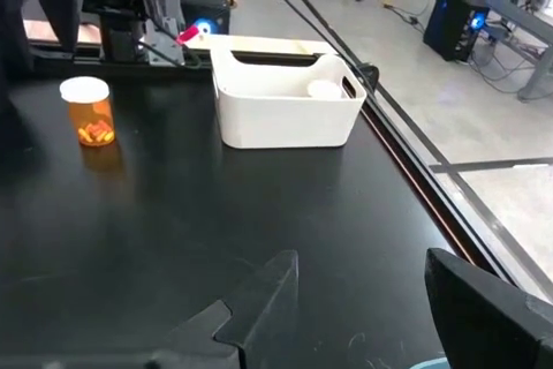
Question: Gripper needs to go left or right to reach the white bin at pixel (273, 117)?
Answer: left

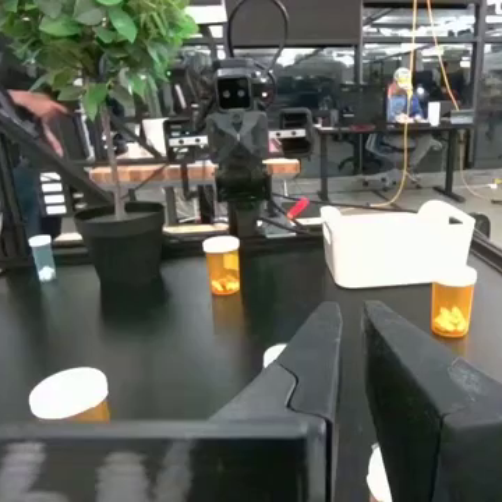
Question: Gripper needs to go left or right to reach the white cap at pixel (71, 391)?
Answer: left

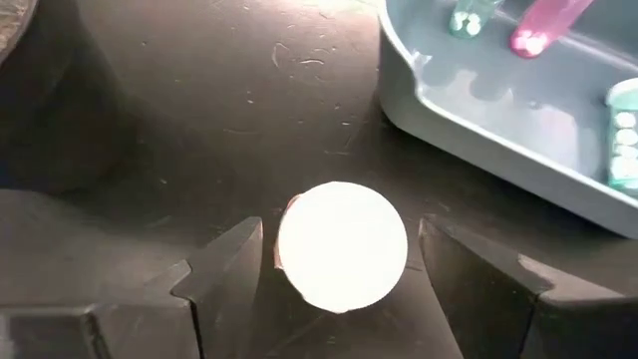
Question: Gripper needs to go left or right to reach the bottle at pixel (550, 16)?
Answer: right

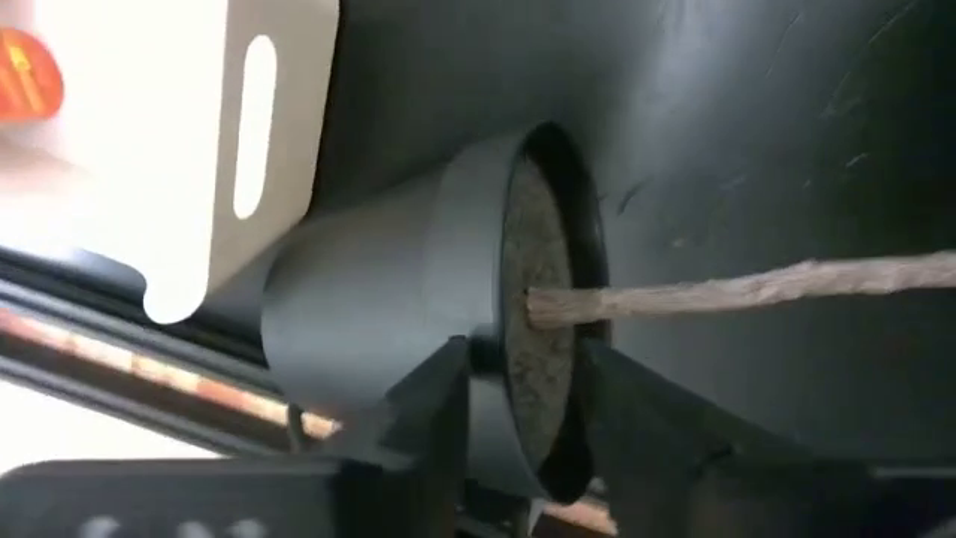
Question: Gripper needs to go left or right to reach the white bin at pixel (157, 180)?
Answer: left

